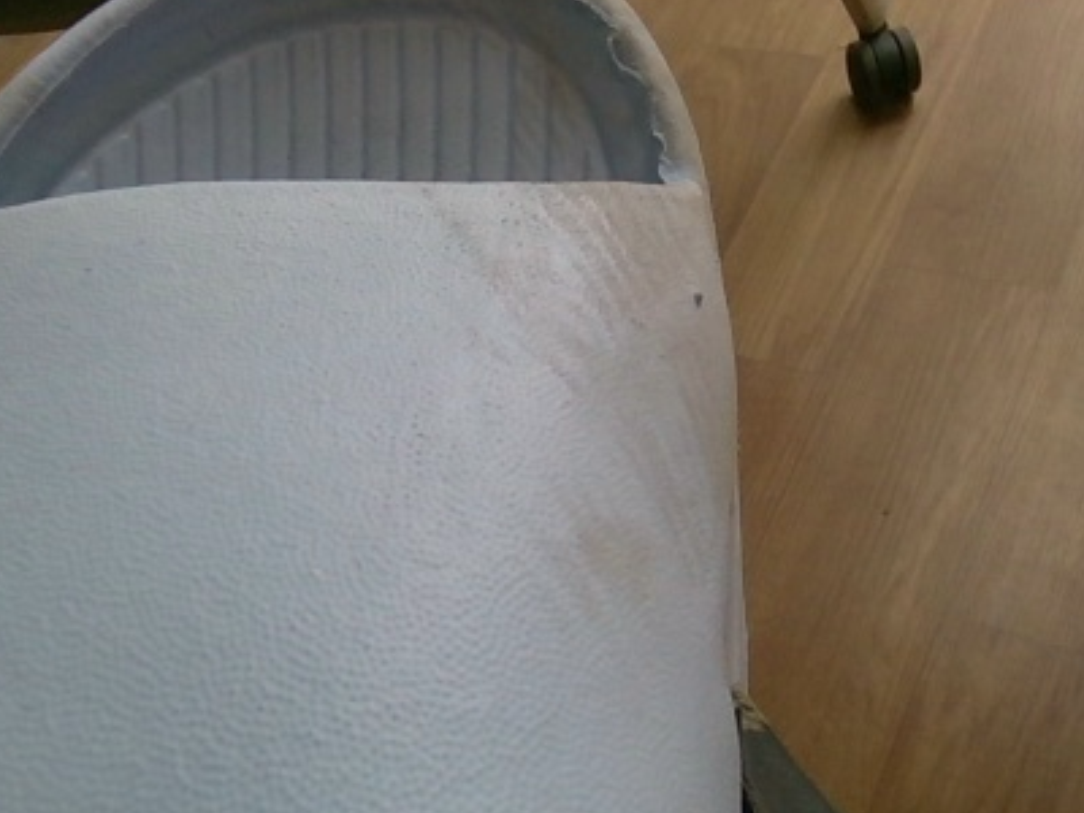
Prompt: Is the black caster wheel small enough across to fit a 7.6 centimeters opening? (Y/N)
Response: Y

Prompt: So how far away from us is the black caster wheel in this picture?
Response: 73.7 centimeters

